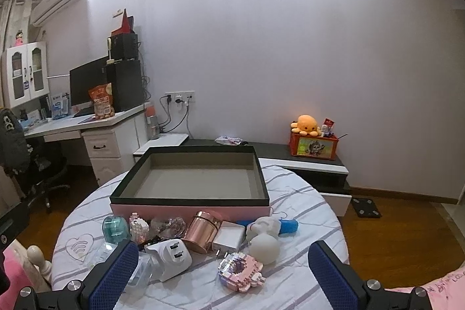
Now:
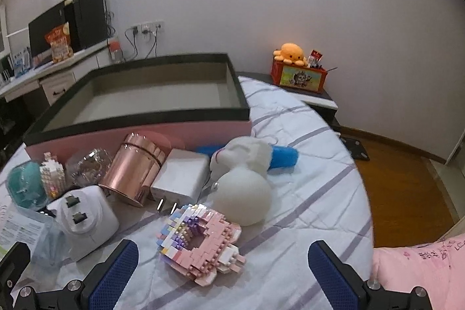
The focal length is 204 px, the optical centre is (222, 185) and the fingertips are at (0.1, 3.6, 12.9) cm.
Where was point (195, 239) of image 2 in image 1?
[239, 269]
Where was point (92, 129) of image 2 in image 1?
[168, 203]
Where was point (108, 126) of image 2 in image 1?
[181, 203]
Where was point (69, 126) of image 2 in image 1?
[149, 198]
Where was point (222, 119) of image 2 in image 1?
[252, 205]
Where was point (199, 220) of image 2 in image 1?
[241, 260]
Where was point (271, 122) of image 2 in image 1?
[284, 202]
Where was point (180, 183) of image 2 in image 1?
[229, 241]
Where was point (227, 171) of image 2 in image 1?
[256, 235]
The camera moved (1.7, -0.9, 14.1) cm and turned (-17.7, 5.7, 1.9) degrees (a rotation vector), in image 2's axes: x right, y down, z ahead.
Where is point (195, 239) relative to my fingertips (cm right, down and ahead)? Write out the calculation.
In image 1: (239, 269)
Lens distortion: too large to triangulate
Depth by eye ≈ 14.6 cm
Right of the camera ≈ -2.0 cm
Down from the camera ≈ 4.0 cm
Offset = (right, down, depth) - fingertips = (-2.0, 4.0, 14.6) - (0.1, 3.6, 12.9) = (-2.1, 0.4, 1.7) cm
Between the fingers? no
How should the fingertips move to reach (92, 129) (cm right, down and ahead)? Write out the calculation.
In image 1: (168, 203)
Lens distortion: too large to triangulate
Depth by eye ≈ 17.4 cm
Right of the camera ≈ -13.4 cm
Down from the camera ≈ -5.8 cm
Offset = (right, down, depth) - fingertips = (-13.4, -5.8, 17.4) - (0.1, 3.6, 12.9) = (-13.5, -9.4, 4.5) cm
Between the fingers? no
